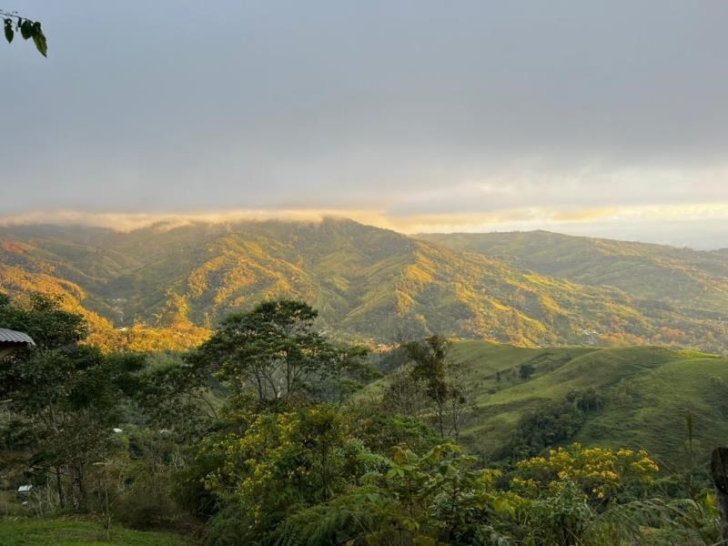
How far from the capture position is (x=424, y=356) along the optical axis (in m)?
26.5

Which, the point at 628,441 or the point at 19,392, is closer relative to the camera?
the point at 19,392

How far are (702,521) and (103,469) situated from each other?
76.2 ft

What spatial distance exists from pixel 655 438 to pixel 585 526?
3438 inches

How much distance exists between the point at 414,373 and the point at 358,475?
2032 cm

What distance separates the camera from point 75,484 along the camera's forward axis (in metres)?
22.8

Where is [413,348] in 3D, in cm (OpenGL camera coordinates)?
(287, -434, -2634)

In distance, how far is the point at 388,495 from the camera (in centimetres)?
454

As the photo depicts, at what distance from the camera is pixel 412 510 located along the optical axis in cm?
427

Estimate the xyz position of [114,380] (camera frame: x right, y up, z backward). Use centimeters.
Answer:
(-1250, -540, -2281)

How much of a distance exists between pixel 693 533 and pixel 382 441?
8566 millimetres

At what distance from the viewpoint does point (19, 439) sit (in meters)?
21.9

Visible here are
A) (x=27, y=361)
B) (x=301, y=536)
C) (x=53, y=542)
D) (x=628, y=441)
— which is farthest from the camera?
(x=628, y=441)

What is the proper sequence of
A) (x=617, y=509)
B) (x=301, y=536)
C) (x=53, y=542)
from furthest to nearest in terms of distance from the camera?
(x=53, y=542) → (x=301, y=536) → (x=617, y=509)

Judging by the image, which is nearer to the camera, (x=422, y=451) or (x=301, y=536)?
(x=301, y=536)

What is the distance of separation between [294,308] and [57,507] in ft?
45.6

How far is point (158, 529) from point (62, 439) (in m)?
11.2

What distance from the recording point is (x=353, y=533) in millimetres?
4867

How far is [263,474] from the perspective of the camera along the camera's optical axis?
21.5ft

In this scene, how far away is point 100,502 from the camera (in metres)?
15.6

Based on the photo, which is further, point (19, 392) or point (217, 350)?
point (217, 350)

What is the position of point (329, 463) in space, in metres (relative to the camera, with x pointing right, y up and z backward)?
(-0.51, -2.87, -6.85)

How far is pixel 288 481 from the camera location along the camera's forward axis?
666 cm
